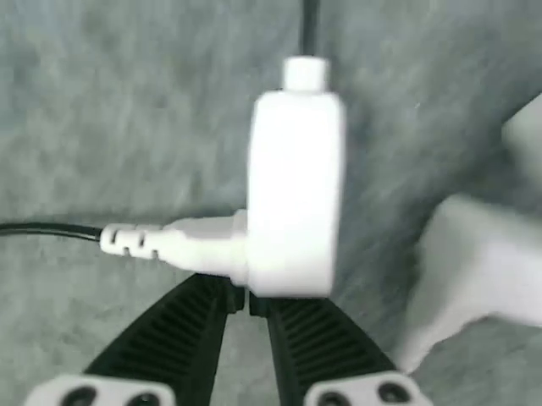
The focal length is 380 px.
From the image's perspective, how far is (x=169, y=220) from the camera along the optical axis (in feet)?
0.389

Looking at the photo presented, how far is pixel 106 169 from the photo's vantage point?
0.111 m

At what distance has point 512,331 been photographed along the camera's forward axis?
0.151 m

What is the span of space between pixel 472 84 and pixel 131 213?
0.109 meters

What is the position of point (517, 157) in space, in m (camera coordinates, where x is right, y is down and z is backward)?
(0.077, -0.015, -0.124)

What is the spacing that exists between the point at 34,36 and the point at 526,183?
153 millimetres

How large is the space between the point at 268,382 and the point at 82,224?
0.088 m

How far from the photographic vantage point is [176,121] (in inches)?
4.28

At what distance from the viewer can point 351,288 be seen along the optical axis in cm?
13.6

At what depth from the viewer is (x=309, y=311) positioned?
0.334 ft

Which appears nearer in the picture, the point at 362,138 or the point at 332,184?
the point at 332,184

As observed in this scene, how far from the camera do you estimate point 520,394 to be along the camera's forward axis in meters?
0.164

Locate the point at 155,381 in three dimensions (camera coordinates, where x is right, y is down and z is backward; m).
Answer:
(-0.025, 0.036, -0.077)

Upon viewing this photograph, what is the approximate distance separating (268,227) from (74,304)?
0.074 meters

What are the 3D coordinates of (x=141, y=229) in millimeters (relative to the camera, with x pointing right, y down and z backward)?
(-41, 8, -113)

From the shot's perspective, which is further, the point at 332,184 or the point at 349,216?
the point at 349,216

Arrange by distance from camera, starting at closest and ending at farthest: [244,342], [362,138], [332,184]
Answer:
[332,184]
[362,138]
[244,342]

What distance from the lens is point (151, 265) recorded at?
0.123 metres

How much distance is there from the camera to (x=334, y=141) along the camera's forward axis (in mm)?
93

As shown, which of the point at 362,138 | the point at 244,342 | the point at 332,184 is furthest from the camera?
the point at 244,342

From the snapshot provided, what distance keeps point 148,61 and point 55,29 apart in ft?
0.077

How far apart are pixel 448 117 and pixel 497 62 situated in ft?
0.066

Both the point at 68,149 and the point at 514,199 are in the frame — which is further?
the point at 514,199
